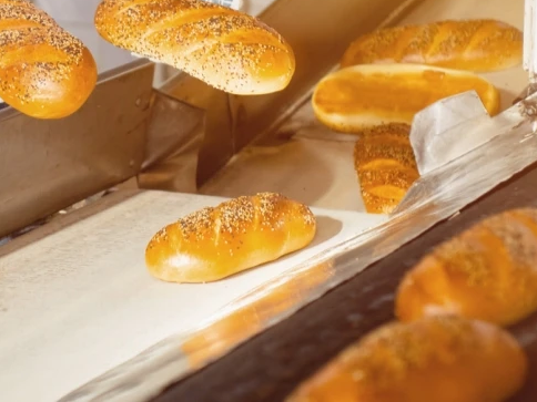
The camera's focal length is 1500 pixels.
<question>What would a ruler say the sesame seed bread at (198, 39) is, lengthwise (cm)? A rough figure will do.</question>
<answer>approximately 27 centimetres</answer>
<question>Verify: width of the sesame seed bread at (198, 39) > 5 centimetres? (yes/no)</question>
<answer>yes</answer>
